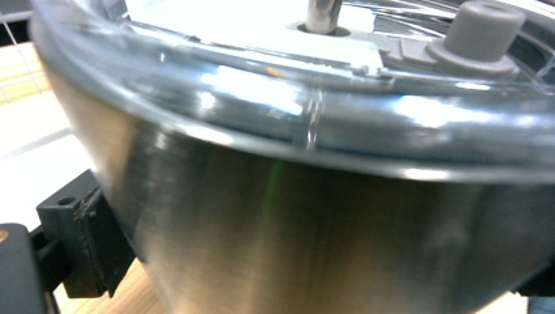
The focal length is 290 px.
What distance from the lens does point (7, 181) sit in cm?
19.6

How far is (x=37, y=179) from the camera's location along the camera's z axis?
0.200 metres

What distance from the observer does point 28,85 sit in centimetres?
30.3

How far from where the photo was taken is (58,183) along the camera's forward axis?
0.656ft

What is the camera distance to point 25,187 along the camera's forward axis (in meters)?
0.195

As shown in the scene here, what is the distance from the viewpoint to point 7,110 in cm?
25.1

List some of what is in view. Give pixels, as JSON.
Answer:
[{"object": "metal shaft", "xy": [321, 13]}, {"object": "grey knob", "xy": [483, 30]}, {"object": "clear lid", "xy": [275, 72]}, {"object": "brushed steel wall", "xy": [314, 221]}]

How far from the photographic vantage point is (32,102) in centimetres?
26.3

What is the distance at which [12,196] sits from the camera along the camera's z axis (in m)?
0.188
